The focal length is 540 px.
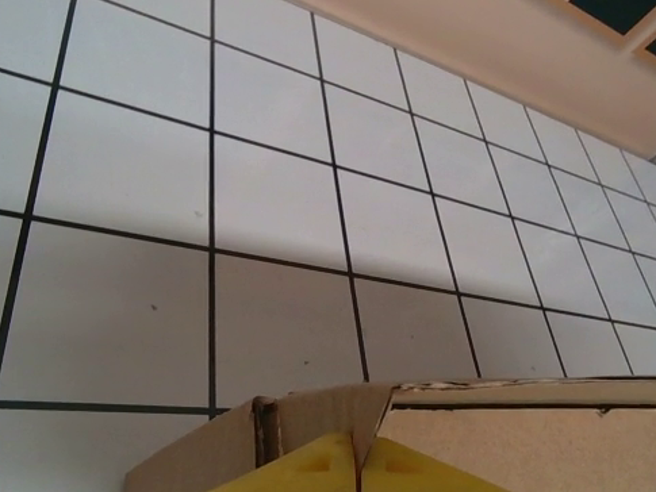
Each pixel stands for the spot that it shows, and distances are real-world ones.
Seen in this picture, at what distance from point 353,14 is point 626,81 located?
0.40m

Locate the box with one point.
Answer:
[566,471]

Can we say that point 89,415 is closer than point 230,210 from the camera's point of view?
Yes

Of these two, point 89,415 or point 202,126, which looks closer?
point 89,415

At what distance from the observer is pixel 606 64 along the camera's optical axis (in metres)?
0.68

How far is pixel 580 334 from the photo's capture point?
1.555 feet

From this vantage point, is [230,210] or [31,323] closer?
[31,323]

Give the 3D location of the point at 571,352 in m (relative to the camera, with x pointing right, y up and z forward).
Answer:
(0.211, -0.092, 0.451)

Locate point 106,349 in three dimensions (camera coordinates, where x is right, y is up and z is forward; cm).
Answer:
(-11.1, -5.2, 26.8)

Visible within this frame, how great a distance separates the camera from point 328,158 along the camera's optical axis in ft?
1.41

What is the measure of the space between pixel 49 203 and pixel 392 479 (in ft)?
0.92

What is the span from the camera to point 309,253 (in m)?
0.37

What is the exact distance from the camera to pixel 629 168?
0.74 meters

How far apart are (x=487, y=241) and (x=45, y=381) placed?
1.193 feet

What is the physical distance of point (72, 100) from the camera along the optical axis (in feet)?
1.11

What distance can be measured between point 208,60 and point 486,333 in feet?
0.99

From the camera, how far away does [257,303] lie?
32.5 centimetres

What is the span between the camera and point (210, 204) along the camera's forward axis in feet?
1.14
